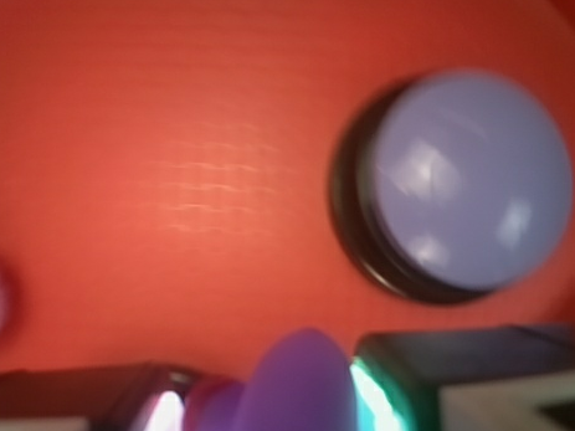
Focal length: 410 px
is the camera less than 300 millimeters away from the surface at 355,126 yep
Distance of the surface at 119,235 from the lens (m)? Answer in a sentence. The surface at 119,235 has a depth from the camera of 0.160 meters.
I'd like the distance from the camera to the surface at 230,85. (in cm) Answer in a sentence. The surface at 230,85 sits 17.1 centimeters from the camera.
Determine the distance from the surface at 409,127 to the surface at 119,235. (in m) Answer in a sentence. The surface at 409,127 and the surface at 119,235 sit about 0.115 meters from each other.
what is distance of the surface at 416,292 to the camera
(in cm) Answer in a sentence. In this image, the depth of the surface at 416,292 is roughly 15.0 centimeters.
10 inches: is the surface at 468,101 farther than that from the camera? nope
